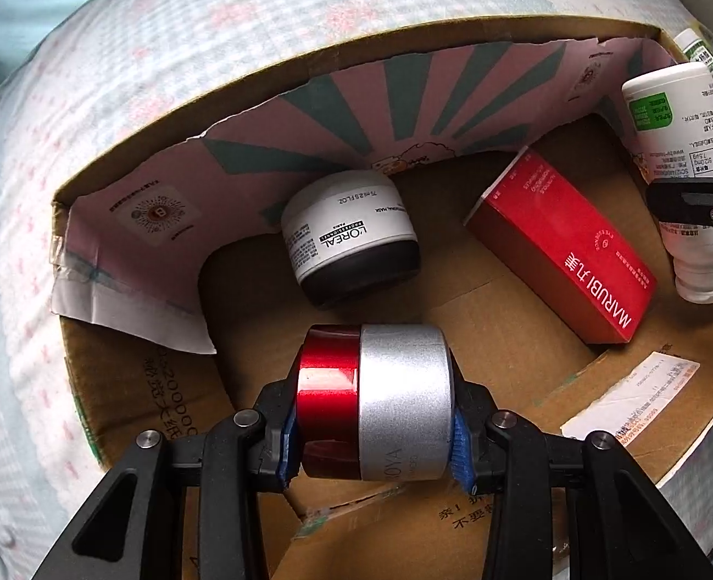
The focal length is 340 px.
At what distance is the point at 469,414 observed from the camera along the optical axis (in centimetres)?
8.3

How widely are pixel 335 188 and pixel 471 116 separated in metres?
0.073

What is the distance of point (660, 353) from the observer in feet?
0.368

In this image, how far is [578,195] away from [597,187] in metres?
0.063

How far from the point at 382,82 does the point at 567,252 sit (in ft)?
0.351

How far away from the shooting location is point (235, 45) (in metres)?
0.198

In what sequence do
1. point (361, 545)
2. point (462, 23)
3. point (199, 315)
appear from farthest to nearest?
point (199, 315), point (361, 545), point (462, 23)

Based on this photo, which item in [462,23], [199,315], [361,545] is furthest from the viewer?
[199,315]

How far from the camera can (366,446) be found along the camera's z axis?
85 mm

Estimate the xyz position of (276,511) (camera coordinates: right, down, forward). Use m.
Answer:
(-0.039, 0.106, 0.134)

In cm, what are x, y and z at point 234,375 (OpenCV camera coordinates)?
(-6.3, 4.5, 16.4)

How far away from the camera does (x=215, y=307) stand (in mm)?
168

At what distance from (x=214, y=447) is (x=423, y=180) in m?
0.158

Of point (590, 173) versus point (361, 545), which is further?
point (590, 173)

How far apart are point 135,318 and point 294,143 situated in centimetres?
9.0

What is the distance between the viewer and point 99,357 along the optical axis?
0.088 metres

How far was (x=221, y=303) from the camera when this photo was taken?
0.168 meters

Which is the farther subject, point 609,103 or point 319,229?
point 609,103

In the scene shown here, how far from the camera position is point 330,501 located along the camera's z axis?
156mm

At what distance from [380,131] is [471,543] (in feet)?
0.528

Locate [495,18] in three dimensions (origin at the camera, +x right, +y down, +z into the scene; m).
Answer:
(0.049, -0.097, 0.085)

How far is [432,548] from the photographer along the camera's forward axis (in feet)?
0.300

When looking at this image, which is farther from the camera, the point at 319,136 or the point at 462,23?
the point at 319,136
